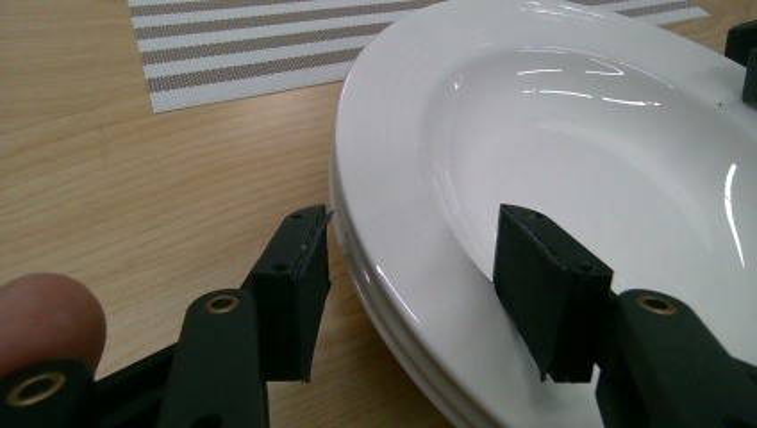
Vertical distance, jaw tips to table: 4.0 centimeters
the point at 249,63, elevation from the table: 0.0 centimeters
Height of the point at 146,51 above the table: 0.0 centimeters
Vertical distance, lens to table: 13.6 centimeters
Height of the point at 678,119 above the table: 3.7 centimeters
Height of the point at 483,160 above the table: 2.3 centimeters
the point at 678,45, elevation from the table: 5.0 centimeters
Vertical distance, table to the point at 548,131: 2.3 centimeters
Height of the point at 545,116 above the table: 2.5 centimeters
